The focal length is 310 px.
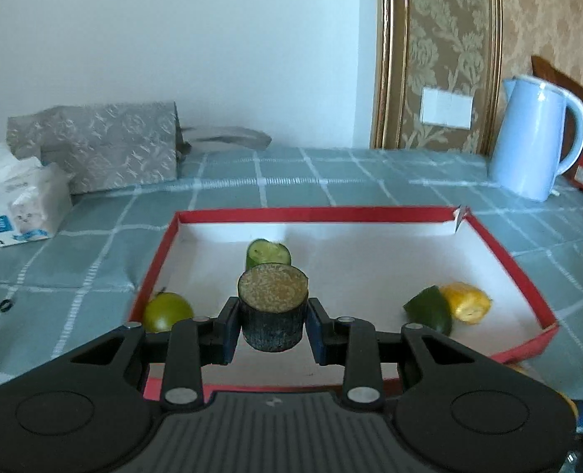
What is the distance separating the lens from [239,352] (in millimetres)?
196

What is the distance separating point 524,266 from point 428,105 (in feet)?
1.723

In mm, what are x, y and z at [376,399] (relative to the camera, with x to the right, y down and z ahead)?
(19, 36, 60)

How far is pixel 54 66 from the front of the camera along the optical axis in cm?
51.0

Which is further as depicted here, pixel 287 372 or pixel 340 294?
pixel 340 294

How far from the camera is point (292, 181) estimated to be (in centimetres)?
44.6

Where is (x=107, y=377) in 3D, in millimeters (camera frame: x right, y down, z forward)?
(-43, 34, 59)

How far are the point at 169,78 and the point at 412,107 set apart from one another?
58.1 centimetres

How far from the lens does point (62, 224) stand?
32.3 centimetres

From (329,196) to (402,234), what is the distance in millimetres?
123

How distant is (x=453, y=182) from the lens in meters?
0.494

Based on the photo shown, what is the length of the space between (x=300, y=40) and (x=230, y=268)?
24.01 inches

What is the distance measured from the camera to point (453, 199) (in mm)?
436

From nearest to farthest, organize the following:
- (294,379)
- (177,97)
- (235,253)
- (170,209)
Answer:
1. (294,379)
2. (235,253)
3. (170,209)
4. (177,97)

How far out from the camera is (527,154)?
1.487 ft

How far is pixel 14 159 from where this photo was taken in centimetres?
25.1

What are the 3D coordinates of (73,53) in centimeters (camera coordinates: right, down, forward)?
(-51.7, -44.1, 51.1)

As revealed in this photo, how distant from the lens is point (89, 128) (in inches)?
14.16

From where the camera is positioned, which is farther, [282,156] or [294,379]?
[282,156]

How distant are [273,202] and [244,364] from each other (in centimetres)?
23.8

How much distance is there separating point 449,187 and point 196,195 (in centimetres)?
40.4

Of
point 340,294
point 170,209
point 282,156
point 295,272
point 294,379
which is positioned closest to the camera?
point 295,272

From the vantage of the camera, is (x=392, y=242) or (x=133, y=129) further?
(x=133, y=129)
